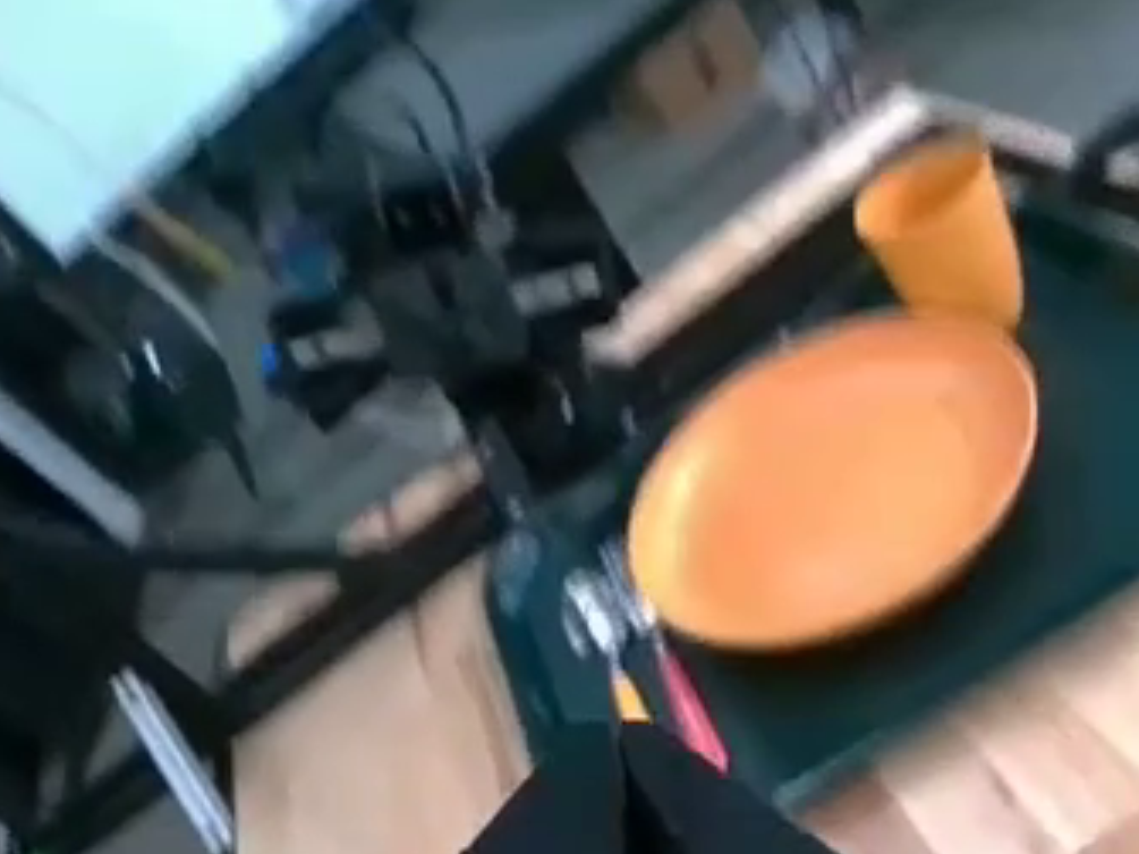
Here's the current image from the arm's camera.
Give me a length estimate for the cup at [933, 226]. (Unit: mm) I'd say 104 mm.
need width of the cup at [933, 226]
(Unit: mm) I'd put it at 73 mm.
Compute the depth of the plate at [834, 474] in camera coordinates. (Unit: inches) 26.0 in, roughly.
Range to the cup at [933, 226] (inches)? Maybe 23.9 in.
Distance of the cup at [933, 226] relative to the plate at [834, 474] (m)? ~0.148 m
